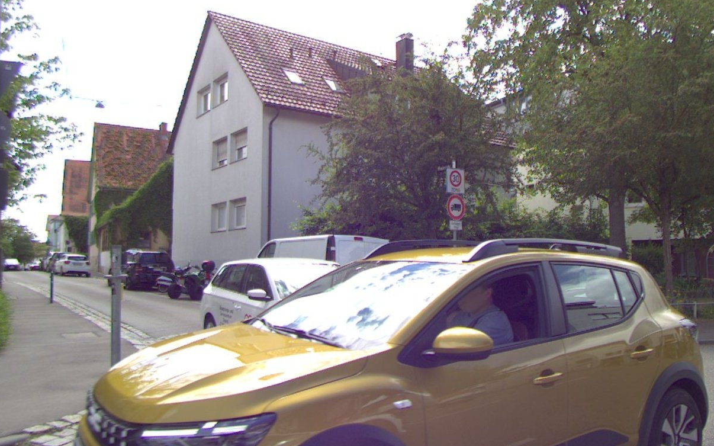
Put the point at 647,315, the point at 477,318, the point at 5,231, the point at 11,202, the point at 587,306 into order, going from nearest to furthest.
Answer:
the point at 477,318 → the point at 587,306 → the point at 647,315 → the point at 11,202 → the point at 5,231

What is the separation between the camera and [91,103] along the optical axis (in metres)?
27.2

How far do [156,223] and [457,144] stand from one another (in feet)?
99.0

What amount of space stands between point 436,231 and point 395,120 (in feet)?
11.2

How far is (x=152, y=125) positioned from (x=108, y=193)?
949 centimetres

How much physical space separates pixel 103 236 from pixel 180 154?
613 inches

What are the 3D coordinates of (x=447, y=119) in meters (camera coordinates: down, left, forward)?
(-2.68, -2.47, 15.98)

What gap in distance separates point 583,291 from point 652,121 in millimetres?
10860

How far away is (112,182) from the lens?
4544 cm

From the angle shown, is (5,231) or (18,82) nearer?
(18,82)

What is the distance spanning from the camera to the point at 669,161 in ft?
45.8

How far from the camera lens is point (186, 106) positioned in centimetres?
2929

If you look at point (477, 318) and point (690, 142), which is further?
point (690, 142)

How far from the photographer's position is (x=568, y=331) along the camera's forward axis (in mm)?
3701

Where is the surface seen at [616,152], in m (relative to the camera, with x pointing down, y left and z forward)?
(-1.38, -5.30, 12.04)

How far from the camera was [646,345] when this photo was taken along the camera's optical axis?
3.64m

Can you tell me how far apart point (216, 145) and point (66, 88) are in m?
12.6

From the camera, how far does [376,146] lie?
15.0 metres

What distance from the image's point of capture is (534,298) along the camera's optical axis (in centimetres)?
384

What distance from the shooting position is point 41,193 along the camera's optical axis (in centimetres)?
1332

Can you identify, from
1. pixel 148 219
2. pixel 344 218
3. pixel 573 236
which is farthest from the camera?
pixel 148 219

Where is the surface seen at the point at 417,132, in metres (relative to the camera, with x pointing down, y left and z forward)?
(-2.22, -1.54, 14.95)

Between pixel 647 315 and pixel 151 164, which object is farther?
pixel 151 164
